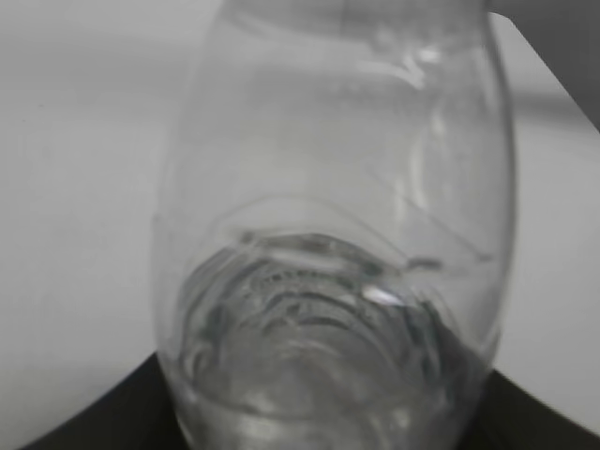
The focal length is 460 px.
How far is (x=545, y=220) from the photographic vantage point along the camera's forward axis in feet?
0.846

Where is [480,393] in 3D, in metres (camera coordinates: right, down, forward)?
(0.031, 0.031, 0.080)

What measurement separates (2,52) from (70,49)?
0.127 feet

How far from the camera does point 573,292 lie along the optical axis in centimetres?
22.3

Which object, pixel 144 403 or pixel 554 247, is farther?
pixel 554 247

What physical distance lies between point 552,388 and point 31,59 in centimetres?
32.8

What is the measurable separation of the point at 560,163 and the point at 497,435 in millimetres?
282

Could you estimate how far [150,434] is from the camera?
0.069 meters

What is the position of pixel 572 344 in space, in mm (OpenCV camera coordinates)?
(117, 57, 201)

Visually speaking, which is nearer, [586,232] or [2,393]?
[2,393]

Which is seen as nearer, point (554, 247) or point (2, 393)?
point (2, 393)

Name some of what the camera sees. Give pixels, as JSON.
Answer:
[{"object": "bottle", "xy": [337, 235]}]

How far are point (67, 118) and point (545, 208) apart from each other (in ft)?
0.895

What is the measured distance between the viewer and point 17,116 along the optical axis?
9.72 inches

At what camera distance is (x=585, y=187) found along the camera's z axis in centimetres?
29.1

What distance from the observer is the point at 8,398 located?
14.9 cm

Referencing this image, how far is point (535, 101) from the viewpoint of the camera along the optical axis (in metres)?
0.361

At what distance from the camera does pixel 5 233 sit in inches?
7.66
